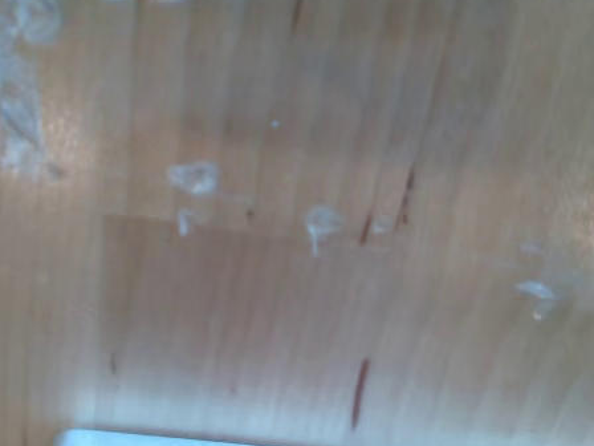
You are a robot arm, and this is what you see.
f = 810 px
Quick sanity check: the surface at (325, 246) more than 8 inches out from the camera? Write 1 for yes and 0 for no.

0

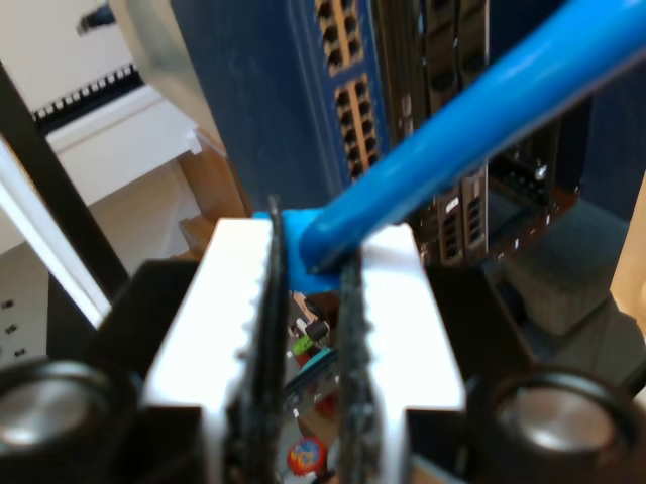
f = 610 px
Quick sanity check: the surface at (295, 183) more than 50 inches out from the camera? Write 1 for yes and 0 for no.

0

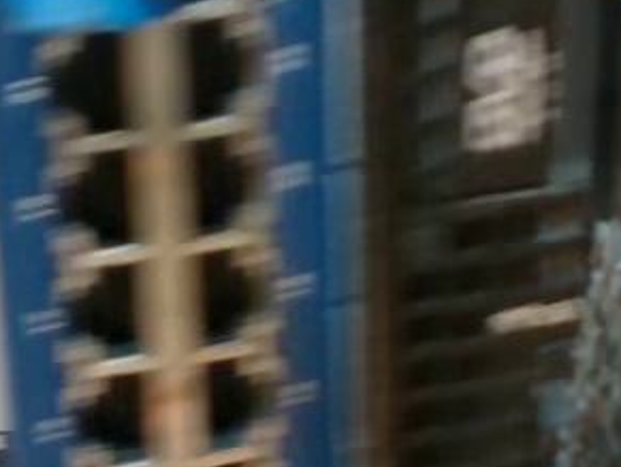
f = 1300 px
Quick sanity check: the surface at (547, 282) more than 3 inches out from the camera? Write 1 for yes and 0 for no.

1

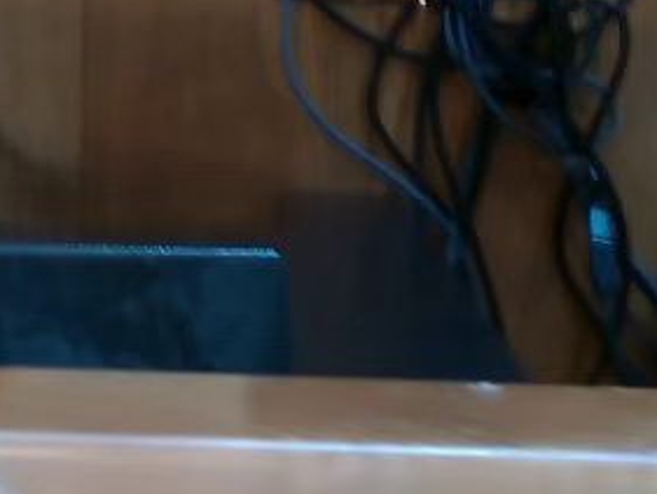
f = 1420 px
Quick sanity check: the surface at (326, 15) more than 8.8 inches out from the camera? Write 1 for yes and 0 for no.

1

